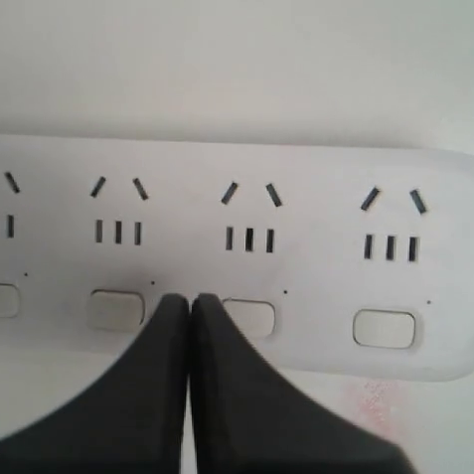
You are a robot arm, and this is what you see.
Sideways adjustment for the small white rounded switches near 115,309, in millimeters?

23 to the left

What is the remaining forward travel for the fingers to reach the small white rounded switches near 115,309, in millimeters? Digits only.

41

